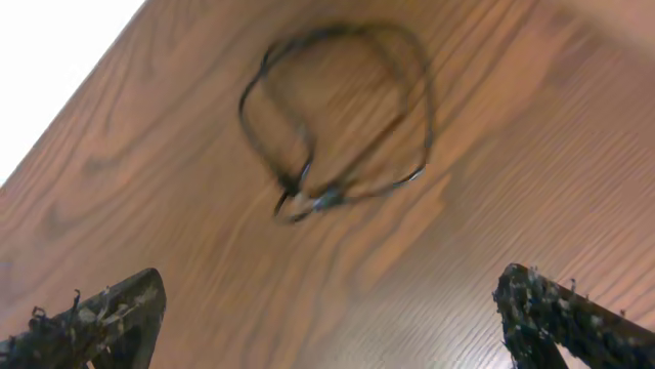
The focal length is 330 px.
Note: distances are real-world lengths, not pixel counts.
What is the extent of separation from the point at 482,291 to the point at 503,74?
17.4 cm

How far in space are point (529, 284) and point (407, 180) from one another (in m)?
0.198

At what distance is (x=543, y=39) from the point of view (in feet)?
0.849

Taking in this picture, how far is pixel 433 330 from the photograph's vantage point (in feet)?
0.877

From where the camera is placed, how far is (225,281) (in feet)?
1.008

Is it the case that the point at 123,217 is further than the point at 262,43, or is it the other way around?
the point at 123,217

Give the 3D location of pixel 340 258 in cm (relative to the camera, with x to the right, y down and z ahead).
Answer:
(1.4, 6.5, 28.6)

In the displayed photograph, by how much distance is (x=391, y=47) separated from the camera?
0.284 meters

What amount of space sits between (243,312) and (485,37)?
315 millimetres

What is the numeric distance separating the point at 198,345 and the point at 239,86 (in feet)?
0.810

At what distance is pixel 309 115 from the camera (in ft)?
0.973

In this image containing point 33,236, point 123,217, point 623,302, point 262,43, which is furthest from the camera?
point 33,236

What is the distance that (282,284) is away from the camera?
0.969ft

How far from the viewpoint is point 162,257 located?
322mm

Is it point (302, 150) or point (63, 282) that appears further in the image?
point (63, 282)

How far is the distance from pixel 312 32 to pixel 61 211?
32.0 cm

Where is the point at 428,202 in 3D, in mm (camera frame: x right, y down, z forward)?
(85, 16, 272)

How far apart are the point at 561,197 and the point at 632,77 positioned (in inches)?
4.02

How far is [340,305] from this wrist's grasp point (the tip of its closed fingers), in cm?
20.2

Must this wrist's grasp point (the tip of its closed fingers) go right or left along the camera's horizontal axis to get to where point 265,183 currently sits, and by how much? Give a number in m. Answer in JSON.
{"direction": "left", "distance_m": 0.053}

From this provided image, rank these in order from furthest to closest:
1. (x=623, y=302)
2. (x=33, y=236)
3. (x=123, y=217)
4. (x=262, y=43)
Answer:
1. (x=33, y=236)
2. (x=123, y=217)
3. (x=262, y=43)
4. (x=623, y=302)

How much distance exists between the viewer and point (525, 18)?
262 mm

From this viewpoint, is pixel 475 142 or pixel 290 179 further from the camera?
pixel 290 179

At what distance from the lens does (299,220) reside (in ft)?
0.967

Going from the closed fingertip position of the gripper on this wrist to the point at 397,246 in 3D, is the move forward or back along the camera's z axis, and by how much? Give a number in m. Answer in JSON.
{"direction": "forward", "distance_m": 0.181}

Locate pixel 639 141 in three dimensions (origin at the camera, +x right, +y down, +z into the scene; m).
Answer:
(0.232, -0.030, 0.243)

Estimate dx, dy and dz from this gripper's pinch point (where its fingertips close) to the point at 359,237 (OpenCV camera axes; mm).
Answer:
(30, 11, 188)
